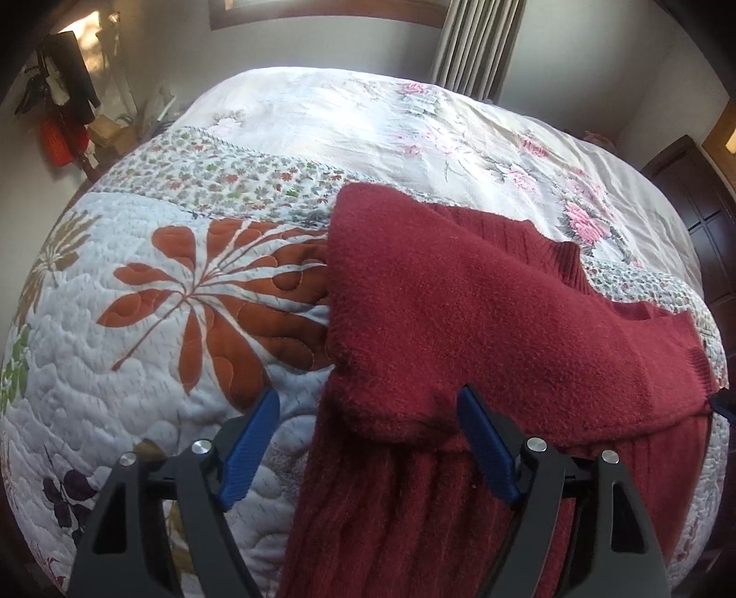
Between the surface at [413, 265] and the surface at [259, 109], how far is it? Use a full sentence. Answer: The estimated distance from the surface at [413, 265] to the surface at [259, 109] is 835 mm.
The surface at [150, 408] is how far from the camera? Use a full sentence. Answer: Measured from the camera, the surface at [150, 408] is 108 mm away.
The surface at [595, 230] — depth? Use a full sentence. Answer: The surface at [595, 230] lies at roughly 500 mm from the camera.
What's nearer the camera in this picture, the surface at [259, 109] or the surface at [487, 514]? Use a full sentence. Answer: Between the surface at [259, 109] and the surface at [487, 514], the one closer to the camera is the surface at [487, 514].
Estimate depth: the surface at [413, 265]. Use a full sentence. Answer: From where the picture was taken, the surface at [413, 265] is about 148 mm away.
